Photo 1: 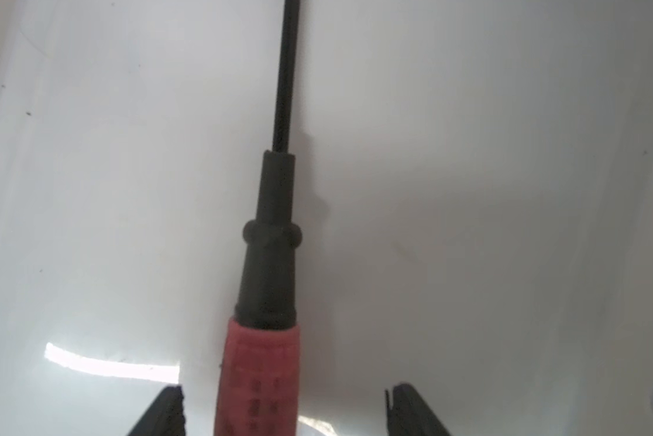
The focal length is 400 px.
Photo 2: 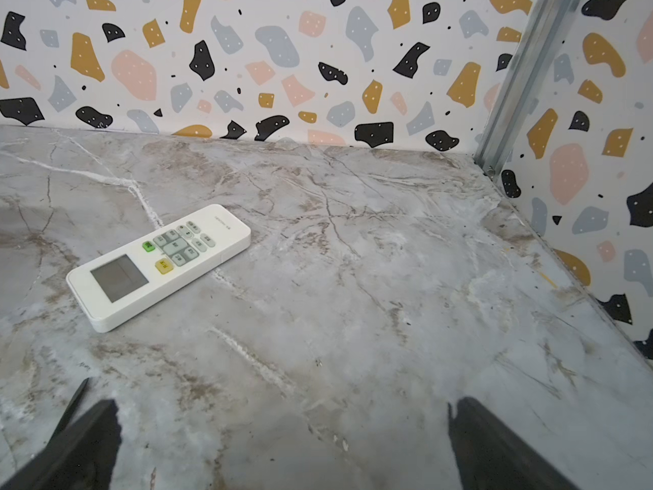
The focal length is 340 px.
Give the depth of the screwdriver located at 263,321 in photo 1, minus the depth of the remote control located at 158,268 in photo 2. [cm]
-14.8 cm

